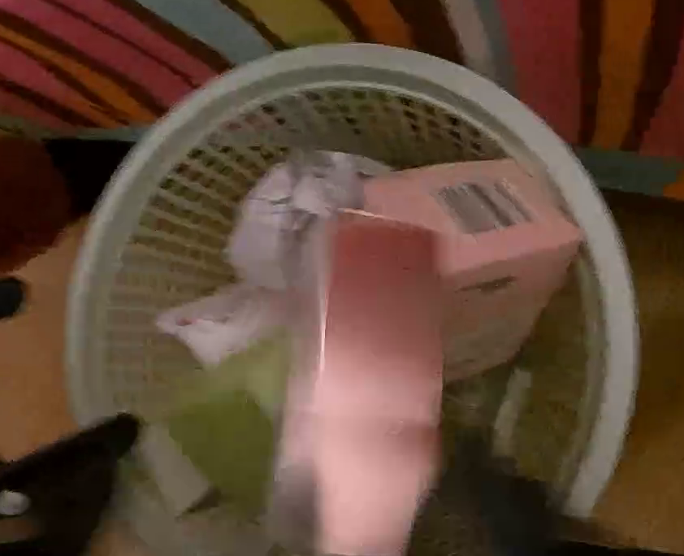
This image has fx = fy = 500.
- Which is more close to camera, the spot at pixel column 265, row 71 or the barcode at pixel column 480, row 206? Use a full sentence.
- Looking at the spot at pixel column 265, row 71 and the barcode at pixel column 480, row 206, the camera sits closer to the barcode at pixel column 480, row 206.
- The spot at pixel column 86, row 280 vs the spot at pixel column 396, row 31: is the first one farther from the camera? Return a boolean.
- True
- What distance is the spot at pixel column 164, row 336 from the camera at? I need it in cm. Use a full sentence.
- The camera is separated from the spot at pixel column 164, row 336 by 25.1 cm.
- Let me know whether the spot at pixel column 592, row 293 is farther from the camera than 30 cm. Return a boolean.
- False
- Please determine how far apart the barcode at pixel column 480, row 206 and the spot at pixel column 592, row 293 are. I need it in cm. Use a full sentence.
- A string stretched from the barcode at pixel column 480, row 206 to the spot at pixel column 592, row 293 would measure 4.8 cm.
- How much is the distance from the spot at pixel column 209, row 545 to the spot at pixel column 396, row 31? I need it in cm. Use a full sentence.
- The spot at pixel column 209, row 545 and the spot at pixel column 396, row 31 sit about 23.6 cm from each other.
